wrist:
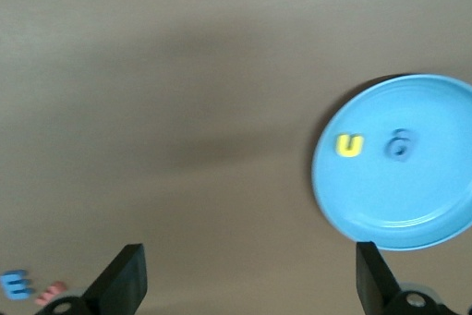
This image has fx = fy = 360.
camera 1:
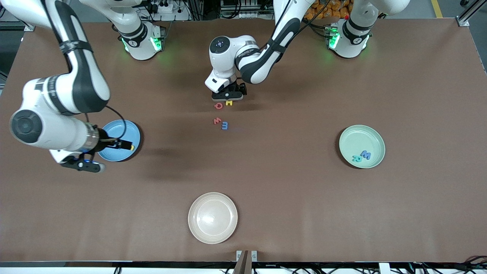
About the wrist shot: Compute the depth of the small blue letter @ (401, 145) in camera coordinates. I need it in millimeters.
Approximately 371 mm

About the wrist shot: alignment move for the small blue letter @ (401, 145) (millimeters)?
Right by 144 mm and up by 7 mm

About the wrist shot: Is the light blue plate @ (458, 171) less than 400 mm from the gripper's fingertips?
Yes

